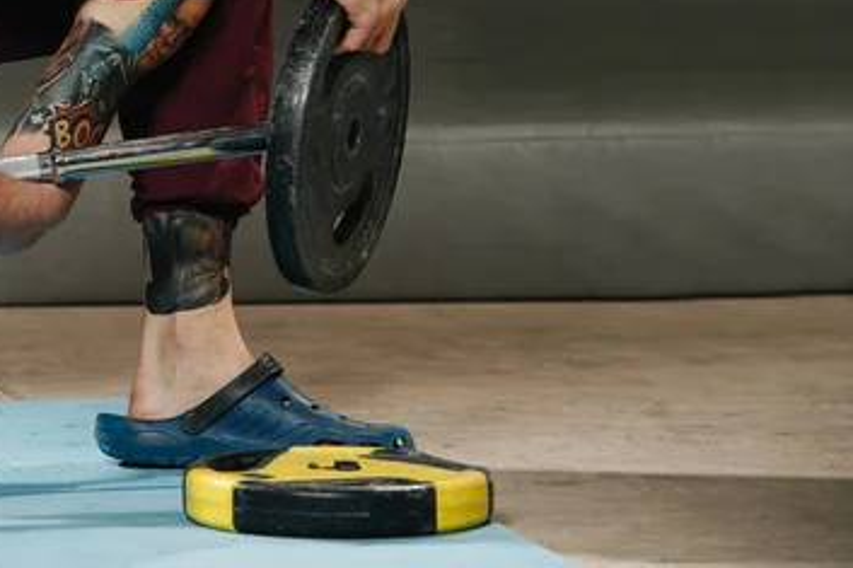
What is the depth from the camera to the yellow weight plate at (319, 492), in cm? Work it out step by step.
Opposite edges: (183, 492), (494, 492)
Real span across the line of sight ≈ 30.3 cm
Span in pixels = 494 - 183 = 311 px
Focal length ≈ 4400 px
Distance from the camera = focal length · real span / span in pixels = 4400 · 30.3 / 311 = 428.7 cm
